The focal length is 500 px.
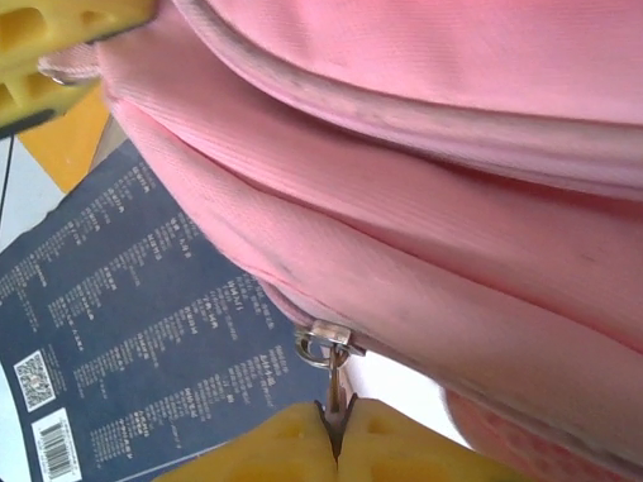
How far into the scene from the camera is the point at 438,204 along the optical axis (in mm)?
101

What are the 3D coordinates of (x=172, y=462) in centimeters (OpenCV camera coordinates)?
(-5.8, 8.6, 19.2)

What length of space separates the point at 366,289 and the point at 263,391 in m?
0.086

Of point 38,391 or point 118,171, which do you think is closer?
point 118,171

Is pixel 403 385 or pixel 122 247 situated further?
pixel 122 247

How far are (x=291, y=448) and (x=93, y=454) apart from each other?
0.186 metres

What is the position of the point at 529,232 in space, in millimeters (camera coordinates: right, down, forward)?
(43, -2, 102)

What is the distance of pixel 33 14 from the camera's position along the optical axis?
98 mm

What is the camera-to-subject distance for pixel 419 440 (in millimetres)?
73

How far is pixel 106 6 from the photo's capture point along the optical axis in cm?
10.0

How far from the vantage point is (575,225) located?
0.336 feet

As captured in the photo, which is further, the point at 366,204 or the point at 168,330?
the point at 168,330

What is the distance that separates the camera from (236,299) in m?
0.178

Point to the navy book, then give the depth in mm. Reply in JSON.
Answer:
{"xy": [138, 346], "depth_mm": 204}

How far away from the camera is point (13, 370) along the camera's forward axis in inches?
9.80

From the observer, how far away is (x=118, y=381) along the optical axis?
210 mm

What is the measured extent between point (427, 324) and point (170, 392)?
0.131m

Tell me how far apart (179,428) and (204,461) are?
13.5 cm
